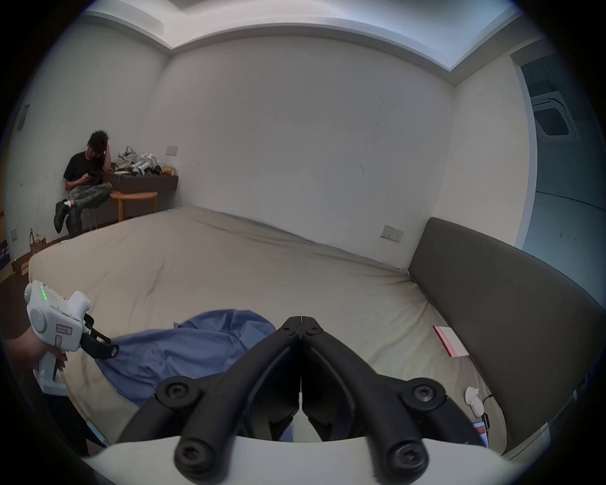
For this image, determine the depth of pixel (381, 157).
116.4 centimeters

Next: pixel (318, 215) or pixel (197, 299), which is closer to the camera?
pixel (197, 299)

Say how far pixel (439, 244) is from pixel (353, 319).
85.6 centimeters

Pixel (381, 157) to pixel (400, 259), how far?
83.4 centimeters

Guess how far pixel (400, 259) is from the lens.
135.4 centimeters

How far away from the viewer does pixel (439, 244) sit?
98.2 centimeters

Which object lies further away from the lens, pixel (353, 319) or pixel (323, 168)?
pixel (323, 168)

